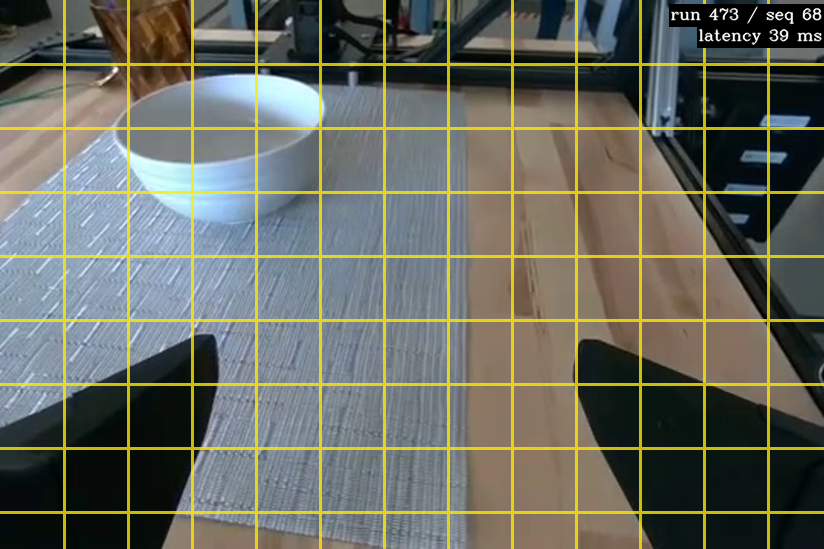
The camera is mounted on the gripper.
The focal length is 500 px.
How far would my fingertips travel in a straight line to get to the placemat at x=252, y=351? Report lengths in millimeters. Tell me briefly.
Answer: Measured at the fingertips, my distance to the placemat at x=252, y=351 is 204 mm.
